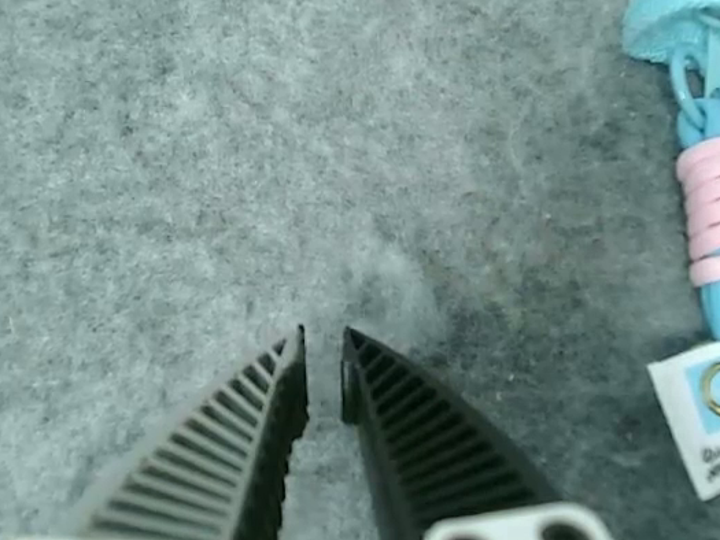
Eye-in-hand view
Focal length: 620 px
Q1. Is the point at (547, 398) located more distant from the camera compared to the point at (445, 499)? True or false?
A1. True

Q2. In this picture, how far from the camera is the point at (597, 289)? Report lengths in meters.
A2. 0.136 m

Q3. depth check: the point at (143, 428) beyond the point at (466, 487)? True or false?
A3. True

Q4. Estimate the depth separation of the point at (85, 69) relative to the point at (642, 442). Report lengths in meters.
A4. 0.028 m

